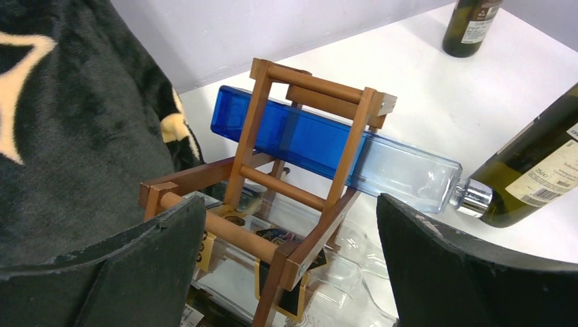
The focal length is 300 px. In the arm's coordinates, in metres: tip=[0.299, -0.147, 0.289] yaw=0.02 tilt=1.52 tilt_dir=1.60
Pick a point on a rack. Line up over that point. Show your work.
Rack: pixel (358, 105)
Going straight down, the gripper lands at: (298, 241)
Offset right in the picture ≈ 0.054 m
Offset up in the picture ≈ 0.122 m
Picture right, in the arm's axes = (cos(yaw), sin(yaw)) = (cos(0.02), sin(0.02)) = (1.000, 0.020)
Picture up, in the arm's axes = (-sin(yaw), cos(yaw)) = (-0.020, 1.000)
Move = offset right · picture right + offset up · picture up = 0.054 · (1.000, 0.020) + 0.122 · (-0.020, 1.000) = (0.052, 0.123) m
Target = tip + move = (0.299, -0.147) + (0.052, 0.123) = (0.351, -0.024) m
Length of the move = √(0.052² + 0.123²) = 0.134 m
Lined up already (within 0.02 m)? 0.134 ≥ 0.02, so no
